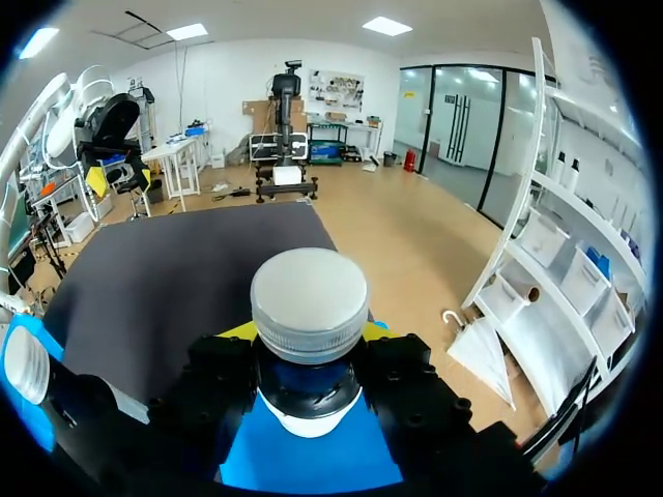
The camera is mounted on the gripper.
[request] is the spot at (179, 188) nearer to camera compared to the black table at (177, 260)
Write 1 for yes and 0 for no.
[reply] 0
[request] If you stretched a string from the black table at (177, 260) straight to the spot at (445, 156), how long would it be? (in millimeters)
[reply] about 3984 mm
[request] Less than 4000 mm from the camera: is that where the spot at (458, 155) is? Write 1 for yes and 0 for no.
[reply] 1
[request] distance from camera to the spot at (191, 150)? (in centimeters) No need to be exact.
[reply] about 217 cm
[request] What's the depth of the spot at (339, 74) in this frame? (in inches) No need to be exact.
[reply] about 130 in
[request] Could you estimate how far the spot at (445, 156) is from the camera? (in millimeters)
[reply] about 3112 mm
